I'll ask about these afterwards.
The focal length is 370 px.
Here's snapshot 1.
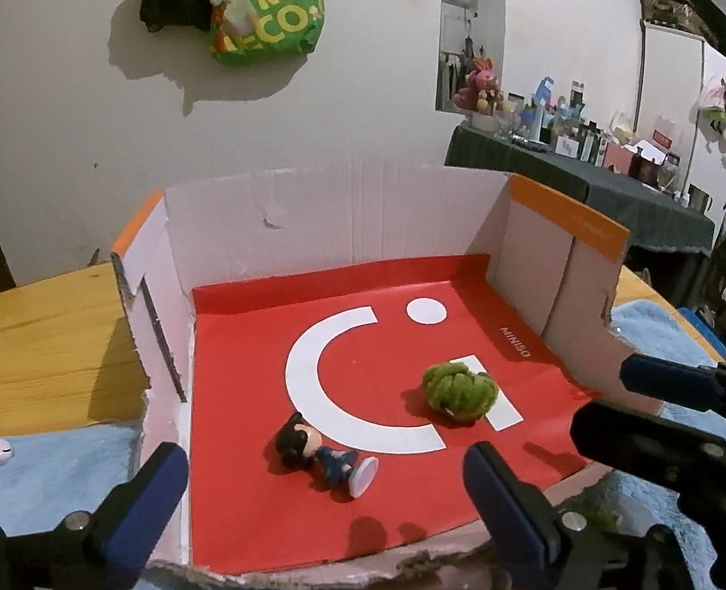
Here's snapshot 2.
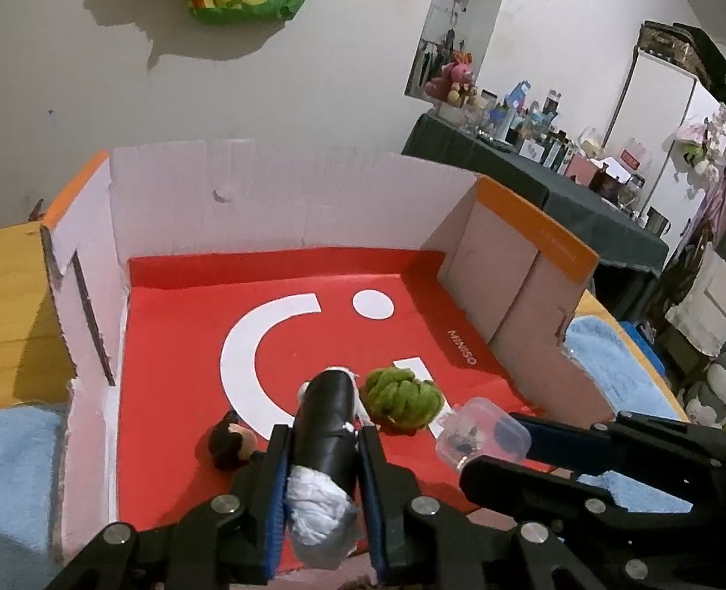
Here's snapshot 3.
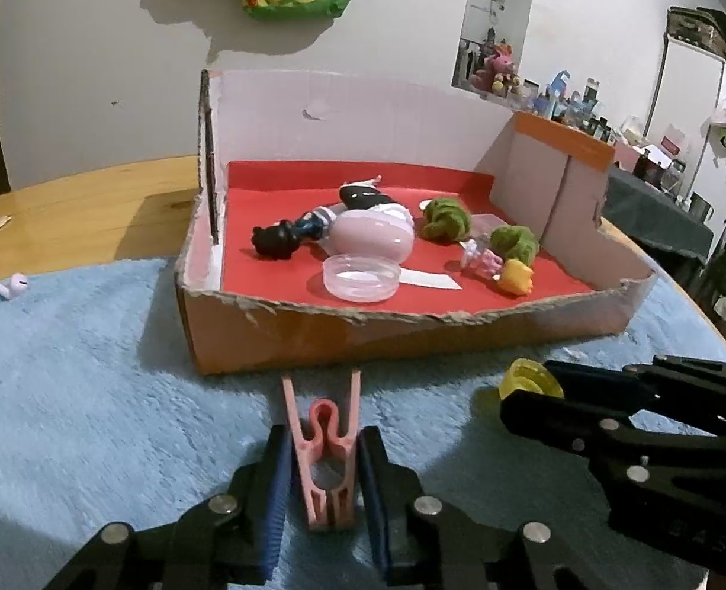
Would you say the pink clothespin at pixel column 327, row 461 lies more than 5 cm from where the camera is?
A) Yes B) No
A

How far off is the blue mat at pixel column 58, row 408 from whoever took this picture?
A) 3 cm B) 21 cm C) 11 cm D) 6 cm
C

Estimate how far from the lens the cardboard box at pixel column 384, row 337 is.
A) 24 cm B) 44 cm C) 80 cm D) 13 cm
D

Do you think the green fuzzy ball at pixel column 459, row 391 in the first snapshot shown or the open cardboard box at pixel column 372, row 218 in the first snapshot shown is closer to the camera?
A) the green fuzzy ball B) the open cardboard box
A

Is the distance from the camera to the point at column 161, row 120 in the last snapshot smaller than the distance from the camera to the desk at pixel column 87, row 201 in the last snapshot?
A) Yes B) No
B

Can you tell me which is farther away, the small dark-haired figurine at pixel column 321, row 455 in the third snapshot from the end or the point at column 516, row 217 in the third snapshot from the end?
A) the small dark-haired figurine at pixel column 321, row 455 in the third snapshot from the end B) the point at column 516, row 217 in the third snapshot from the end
B

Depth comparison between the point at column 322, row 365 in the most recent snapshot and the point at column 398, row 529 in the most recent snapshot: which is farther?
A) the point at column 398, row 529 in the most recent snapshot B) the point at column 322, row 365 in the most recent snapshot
B

